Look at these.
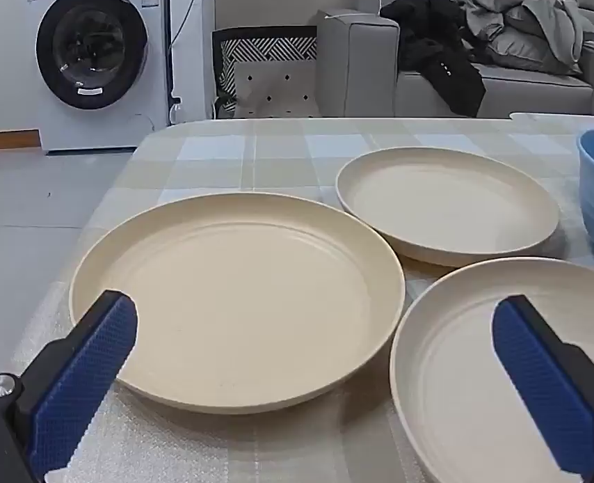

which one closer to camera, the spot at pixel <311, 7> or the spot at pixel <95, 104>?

the spot at pixel <95, 104>

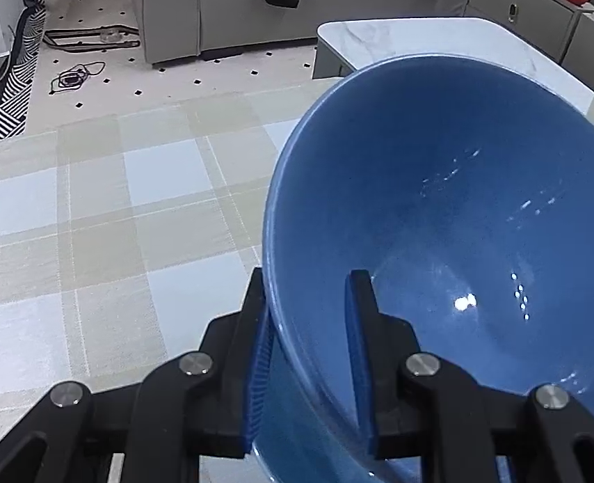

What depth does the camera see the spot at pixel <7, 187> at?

0.48m

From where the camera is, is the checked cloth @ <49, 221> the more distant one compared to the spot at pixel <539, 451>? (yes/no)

yes

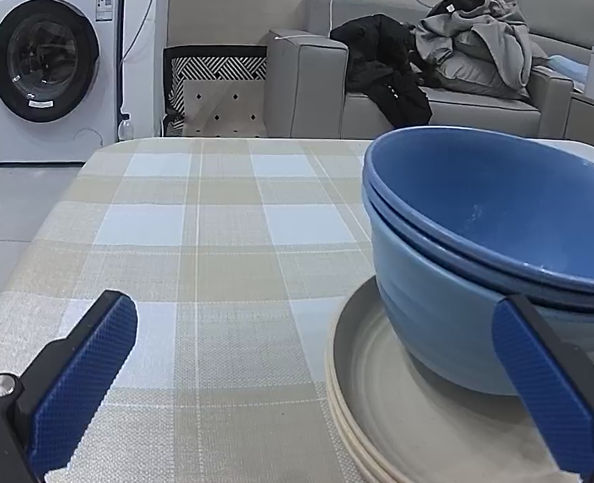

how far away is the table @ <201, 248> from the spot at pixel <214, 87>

2.56m

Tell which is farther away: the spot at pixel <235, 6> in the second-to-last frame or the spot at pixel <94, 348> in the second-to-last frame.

the spot at pixel <235, 6> in the second-to-last frame

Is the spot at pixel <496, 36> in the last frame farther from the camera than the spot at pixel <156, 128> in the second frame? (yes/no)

yes

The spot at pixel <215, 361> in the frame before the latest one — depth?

0.09m

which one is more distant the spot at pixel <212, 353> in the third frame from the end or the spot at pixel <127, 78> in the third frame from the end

the spot at pixel <127, 78> in the third frame from the end

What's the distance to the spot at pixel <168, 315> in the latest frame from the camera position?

0.32m

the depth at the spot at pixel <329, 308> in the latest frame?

0.34m

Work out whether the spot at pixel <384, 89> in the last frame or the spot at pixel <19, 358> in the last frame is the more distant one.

the spot at pixel <384, 89> in the last frame

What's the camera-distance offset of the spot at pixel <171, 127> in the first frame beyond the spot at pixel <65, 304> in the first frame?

0.38m

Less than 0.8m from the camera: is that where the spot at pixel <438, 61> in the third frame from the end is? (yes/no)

no

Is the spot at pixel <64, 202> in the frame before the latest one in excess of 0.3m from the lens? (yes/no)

yes

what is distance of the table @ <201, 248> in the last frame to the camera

0.41m

